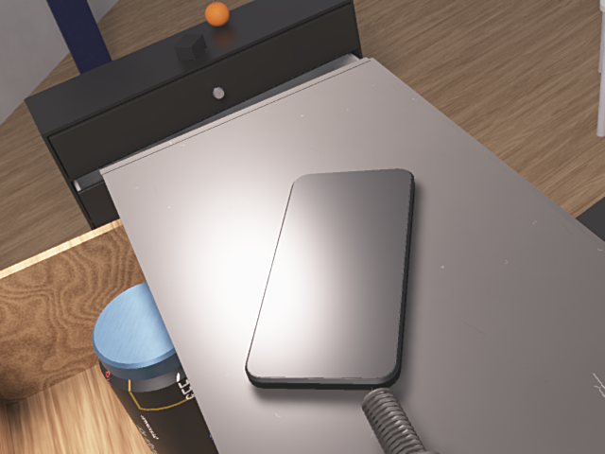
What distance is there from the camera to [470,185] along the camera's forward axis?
43.5cm

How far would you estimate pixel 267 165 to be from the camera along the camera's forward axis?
49.1cm

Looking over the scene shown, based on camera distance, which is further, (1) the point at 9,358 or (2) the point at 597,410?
(1) the point at 9,358

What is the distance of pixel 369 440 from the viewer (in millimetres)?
325

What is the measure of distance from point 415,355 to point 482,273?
61 mm

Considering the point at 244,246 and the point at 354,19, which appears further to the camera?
the point at 354,19

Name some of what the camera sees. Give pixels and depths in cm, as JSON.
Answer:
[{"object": "phone", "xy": [337, 285], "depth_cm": 38.6}]

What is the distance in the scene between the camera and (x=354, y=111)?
20.36 inches

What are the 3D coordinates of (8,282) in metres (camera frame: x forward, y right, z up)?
(0.524, -0.209, -0.039)

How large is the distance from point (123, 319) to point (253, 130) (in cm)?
16.7

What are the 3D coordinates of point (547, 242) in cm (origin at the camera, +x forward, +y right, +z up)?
(38.9, 12.9, -0.8)

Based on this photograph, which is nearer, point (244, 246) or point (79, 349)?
point (244, 246)

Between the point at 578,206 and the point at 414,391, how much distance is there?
200.2cm

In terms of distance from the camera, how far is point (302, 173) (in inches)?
18.76

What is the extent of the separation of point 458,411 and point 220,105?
64.58 inches

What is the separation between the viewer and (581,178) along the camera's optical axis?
7.447ft

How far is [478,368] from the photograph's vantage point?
13.41 inches

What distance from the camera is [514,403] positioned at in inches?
12.74
